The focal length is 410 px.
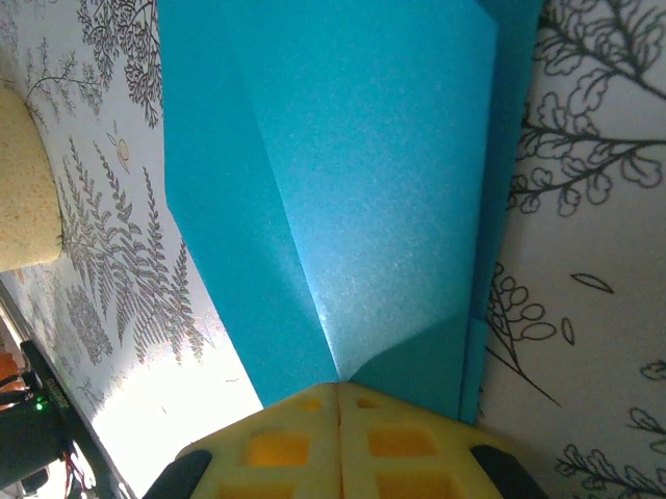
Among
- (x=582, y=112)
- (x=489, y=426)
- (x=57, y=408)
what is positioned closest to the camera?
(x=582, y=112)

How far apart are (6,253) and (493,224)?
0.249m

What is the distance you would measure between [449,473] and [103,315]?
208 millimetres

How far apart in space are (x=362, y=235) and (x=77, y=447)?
369 millimetres

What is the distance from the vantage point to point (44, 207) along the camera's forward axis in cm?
21.1

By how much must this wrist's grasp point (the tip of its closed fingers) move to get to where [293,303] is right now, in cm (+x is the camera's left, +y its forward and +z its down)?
(1.1, 0.2, -2.3)

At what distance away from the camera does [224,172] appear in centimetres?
10.0

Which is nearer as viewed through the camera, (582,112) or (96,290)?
(582,112)

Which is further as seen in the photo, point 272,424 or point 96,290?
point 96,290

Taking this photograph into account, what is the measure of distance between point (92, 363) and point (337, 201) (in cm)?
25.5

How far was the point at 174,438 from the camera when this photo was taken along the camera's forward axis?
0.184 meters

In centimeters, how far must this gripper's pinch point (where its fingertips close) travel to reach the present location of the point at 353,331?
2.1

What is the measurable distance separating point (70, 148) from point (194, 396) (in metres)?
0.124

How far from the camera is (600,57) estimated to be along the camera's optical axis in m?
0.046

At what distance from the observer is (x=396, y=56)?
6.1cm

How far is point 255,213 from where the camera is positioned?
0.096 metres

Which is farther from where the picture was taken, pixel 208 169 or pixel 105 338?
pixel 105 338

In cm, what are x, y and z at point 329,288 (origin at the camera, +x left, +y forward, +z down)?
(0.1, 8.5, 0.8)

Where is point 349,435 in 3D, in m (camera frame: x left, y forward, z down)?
(-0.002, 0.067, 0.031)

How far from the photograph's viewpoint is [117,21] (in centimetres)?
12.2

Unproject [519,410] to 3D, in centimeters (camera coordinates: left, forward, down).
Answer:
(-2.9, 6.4, 2.6)

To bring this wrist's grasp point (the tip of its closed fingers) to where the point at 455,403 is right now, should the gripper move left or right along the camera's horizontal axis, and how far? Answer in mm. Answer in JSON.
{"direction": "right", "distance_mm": 20}

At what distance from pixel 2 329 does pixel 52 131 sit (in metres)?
0.484

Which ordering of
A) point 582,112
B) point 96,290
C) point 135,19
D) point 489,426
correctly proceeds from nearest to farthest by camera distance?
1. point 582,112
2. point 489,426
3. point 135,19
4. point 96,290

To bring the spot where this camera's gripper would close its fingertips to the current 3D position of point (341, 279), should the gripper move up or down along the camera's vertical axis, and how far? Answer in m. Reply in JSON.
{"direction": "up", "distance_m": 0.030}

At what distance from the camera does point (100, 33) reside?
13.2 cm

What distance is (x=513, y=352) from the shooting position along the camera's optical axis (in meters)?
0.063
